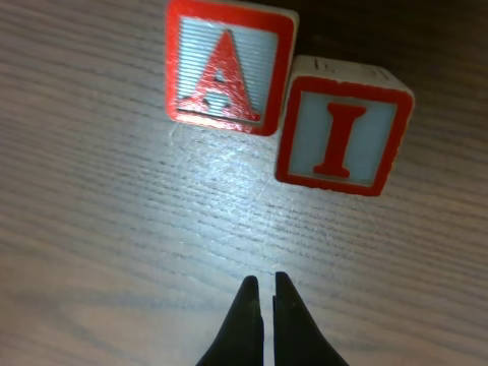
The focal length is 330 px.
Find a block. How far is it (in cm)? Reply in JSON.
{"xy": [230, 37], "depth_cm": 7.4}
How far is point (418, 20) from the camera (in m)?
0.094
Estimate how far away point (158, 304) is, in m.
0.167
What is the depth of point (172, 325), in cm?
17.4
